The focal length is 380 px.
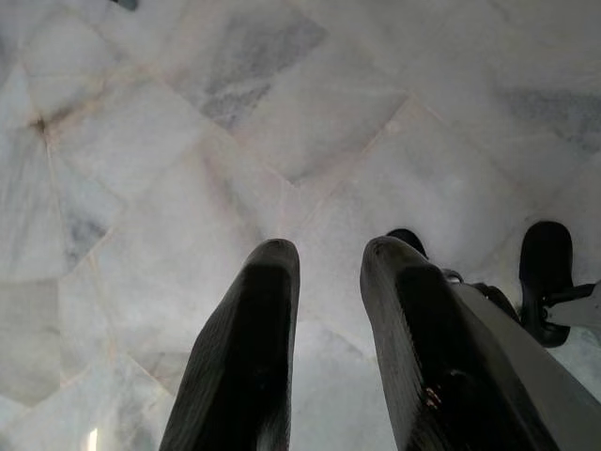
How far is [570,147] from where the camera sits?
0.61 m

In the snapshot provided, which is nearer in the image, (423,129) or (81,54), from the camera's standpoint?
(423,129)

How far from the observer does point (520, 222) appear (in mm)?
619

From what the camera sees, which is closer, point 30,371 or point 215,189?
point 215,189

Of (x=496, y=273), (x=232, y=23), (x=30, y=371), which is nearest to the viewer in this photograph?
(x=496, y=273)

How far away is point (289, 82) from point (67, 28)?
0.52 m

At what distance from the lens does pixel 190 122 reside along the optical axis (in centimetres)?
72.7

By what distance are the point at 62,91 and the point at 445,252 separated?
83.2 cm

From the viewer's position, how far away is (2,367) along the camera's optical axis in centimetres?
82.1

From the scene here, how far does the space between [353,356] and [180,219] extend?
410mm

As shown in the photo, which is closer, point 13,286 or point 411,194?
point 411,194

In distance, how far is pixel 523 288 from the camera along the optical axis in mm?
617

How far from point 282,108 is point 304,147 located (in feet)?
0.27

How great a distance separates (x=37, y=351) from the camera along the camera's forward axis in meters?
0.80

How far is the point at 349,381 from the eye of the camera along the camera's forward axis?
67.1 cm

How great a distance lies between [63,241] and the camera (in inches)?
31.03

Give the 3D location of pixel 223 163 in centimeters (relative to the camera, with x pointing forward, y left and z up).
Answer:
(71.5, 15.1, 11.4)

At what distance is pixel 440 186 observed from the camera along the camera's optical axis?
64.1 centimetres

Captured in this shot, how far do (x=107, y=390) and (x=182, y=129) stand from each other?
1.801 ft

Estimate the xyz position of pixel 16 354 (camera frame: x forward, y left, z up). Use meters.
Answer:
(0.814, 0.617, -0.282)

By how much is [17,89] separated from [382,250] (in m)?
1.02

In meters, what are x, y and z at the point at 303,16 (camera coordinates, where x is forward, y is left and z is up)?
(0.685, -0.001, 0.374)

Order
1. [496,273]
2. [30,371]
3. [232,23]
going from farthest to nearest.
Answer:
[30,371]
[232,23]
[496,273]
